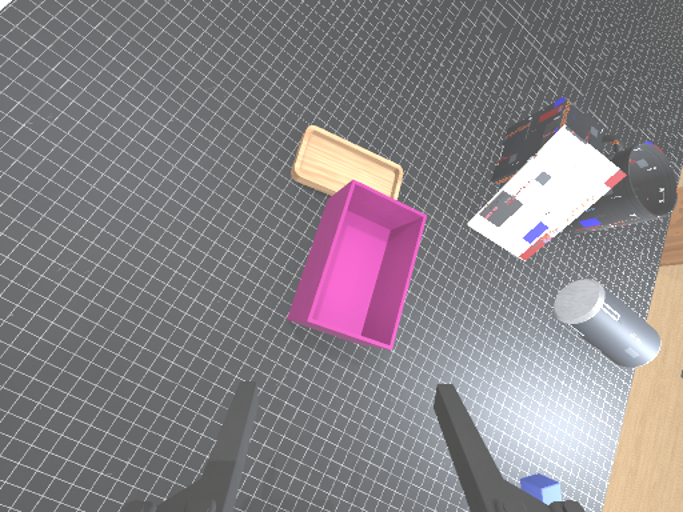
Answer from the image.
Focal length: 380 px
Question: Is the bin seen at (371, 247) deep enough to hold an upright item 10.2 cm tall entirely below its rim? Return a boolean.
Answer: False

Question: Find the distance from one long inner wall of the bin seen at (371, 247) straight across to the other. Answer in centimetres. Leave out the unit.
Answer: 7.6

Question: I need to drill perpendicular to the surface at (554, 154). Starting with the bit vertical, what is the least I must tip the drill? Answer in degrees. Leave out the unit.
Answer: 50

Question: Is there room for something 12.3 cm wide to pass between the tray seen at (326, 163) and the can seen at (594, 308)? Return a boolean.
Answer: True

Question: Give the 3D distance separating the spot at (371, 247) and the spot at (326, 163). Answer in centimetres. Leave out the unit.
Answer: 10.2

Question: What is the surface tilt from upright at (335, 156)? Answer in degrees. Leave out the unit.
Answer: 90

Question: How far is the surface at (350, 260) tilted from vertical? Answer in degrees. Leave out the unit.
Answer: 90

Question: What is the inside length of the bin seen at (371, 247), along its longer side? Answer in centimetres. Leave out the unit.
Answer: 12.7

